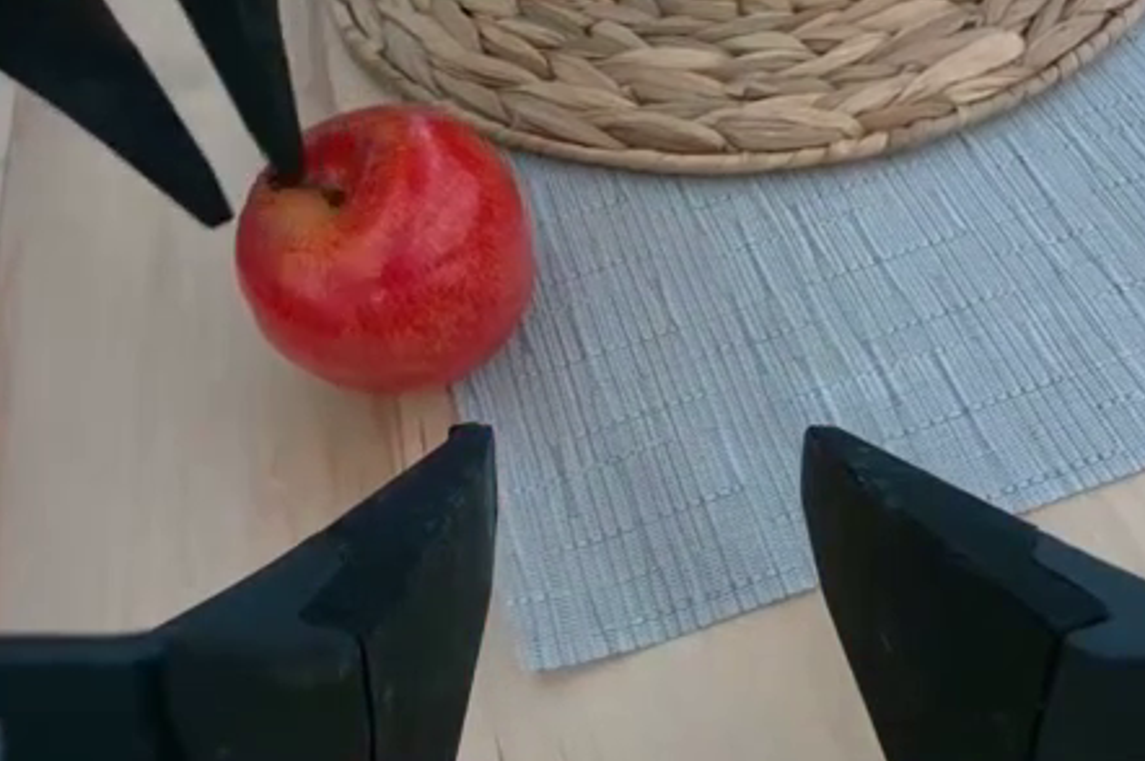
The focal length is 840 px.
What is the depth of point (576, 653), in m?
0.215
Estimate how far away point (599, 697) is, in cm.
21.0
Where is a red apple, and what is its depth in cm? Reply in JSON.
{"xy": [384, 252], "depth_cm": 20.5}
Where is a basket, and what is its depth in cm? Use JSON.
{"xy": [672, 6], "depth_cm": 32.3}
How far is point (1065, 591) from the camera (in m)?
0.064
